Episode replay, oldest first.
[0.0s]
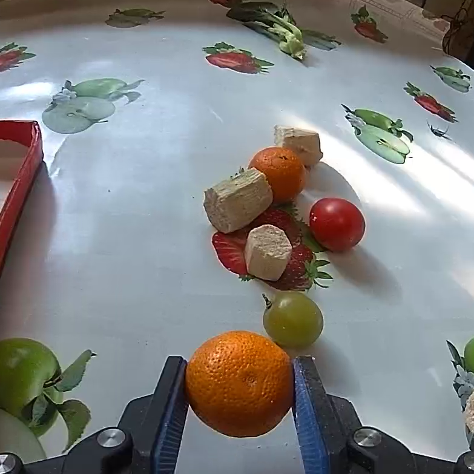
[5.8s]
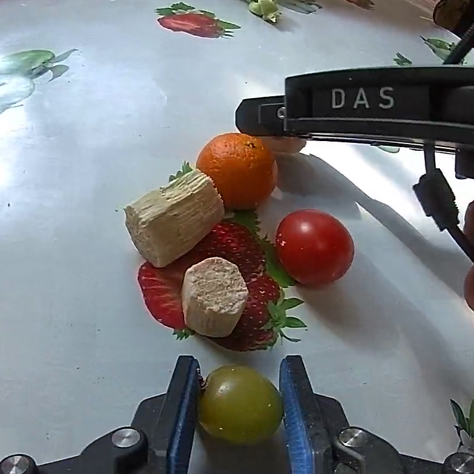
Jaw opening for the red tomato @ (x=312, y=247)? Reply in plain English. The physical width of the red tomato @ (x=312, y=247) comes out to 34 millimeters.
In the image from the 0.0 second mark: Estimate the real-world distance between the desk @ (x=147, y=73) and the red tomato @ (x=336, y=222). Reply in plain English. Measured in 3D, the distance from the desk @ (x=147, y=73) to the red tomato @ (x=336, y=222) is 241 millimeters.
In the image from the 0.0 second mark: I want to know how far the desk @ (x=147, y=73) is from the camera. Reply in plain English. The range from the camera to the desk @ (x=147, y=73) is 314 millimeters.
